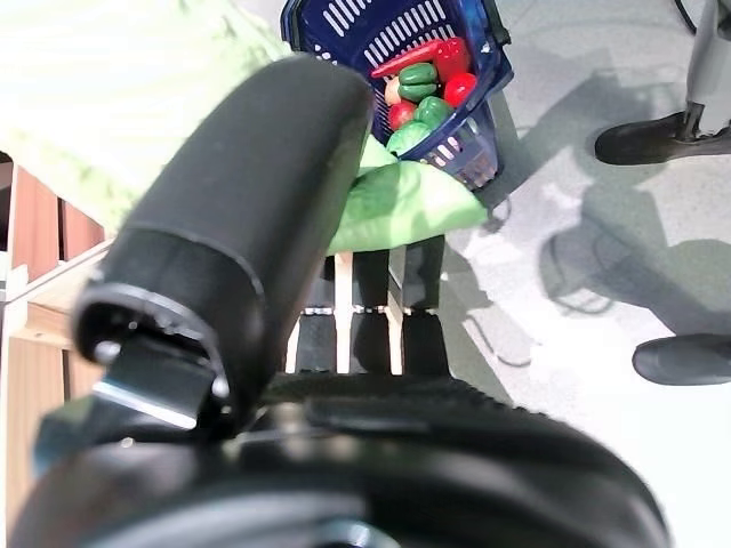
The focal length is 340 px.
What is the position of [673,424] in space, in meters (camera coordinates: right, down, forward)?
(0.492, 0.218, 0.500)

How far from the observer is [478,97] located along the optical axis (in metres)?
0.415

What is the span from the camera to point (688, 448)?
19.13 inches

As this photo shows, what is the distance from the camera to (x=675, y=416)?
500 millimetres

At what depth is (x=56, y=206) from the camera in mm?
494

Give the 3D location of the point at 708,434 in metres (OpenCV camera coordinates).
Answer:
(0.523, 0.224, 0.476)

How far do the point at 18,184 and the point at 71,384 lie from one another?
0.906ft

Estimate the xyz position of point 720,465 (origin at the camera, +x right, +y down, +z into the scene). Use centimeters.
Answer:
(53.0, 26.3, 46.3)

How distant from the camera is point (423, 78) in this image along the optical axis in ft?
2.326

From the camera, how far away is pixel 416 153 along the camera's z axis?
0.456 metres

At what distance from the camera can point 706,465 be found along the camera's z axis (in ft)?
1.548

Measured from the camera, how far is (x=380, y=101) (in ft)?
2.560

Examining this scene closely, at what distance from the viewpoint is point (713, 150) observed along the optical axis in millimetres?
503
